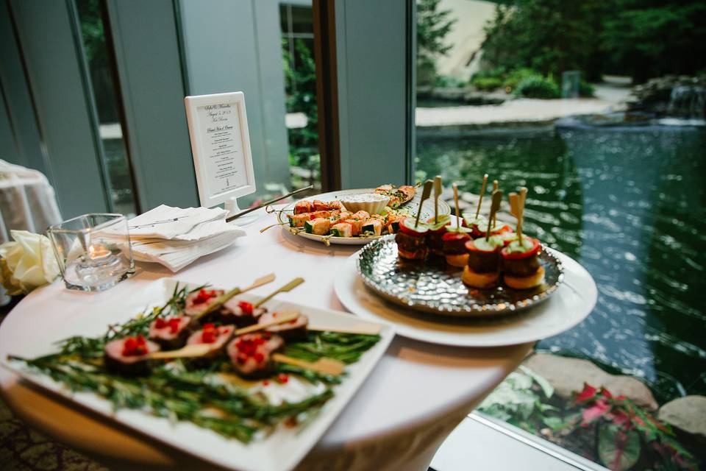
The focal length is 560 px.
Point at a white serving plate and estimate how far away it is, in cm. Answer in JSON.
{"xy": [475, 330], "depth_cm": 52.2}
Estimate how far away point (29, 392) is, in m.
0.474
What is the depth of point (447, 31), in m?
1.227
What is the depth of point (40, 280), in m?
0.671
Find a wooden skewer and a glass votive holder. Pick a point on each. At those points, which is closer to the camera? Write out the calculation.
Wooden skewer: at (209, 347), depth: about 47.2 cm
Glass votive holder: at (93, 251), depth: about 67.9 cm
Compare the depths: 47.2 < 67.9
Closer: wooden skewer
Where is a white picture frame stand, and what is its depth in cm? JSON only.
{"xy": [220, 149], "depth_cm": 91.2}
